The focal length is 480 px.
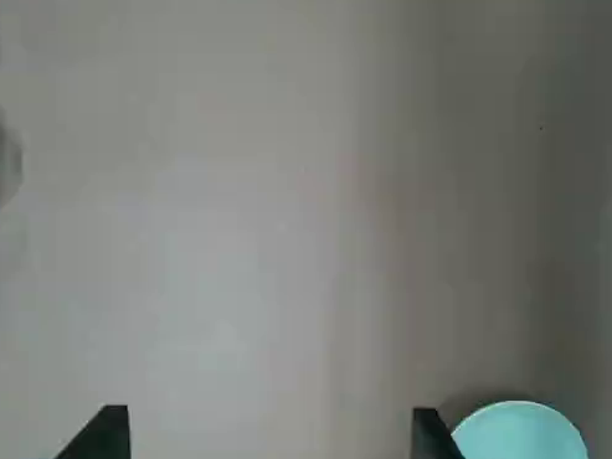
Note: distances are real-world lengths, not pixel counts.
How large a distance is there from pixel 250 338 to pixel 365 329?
153mm

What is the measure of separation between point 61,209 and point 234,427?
369mm

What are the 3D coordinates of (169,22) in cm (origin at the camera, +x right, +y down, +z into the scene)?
(-16.7, -25.1, 59.7)

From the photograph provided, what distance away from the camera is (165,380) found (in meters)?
0.64

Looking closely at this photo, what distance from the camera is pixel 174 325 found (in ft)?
2.07

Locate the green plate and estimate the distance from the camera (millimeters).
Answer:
(520, 448), 643 millimeters

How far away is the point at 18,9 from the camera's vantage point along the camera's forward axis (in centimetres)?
59.5

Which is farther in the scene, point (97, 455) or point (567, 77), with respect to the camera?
point (567, 77)

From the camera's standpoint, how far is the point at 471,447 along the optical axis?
25.30 inches

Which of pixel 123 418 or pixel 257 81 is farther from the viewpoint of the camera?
pixel 257 81

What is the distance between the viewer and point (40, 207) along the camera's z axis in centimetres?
61.7

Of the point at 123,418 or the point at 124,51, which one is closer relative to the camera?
the point at 123,418

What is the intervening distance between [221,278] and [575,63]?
0.51 meters

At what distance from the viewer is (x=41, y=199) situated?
2.021ft

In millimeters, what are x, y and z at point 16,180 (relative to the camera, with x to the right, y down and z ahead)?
(-372, -63, 613)

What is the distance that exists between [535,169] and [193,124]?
0.43m

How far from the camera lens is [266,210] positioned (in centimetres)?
61.8

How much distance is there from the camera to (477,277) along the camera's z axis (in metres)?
0.63
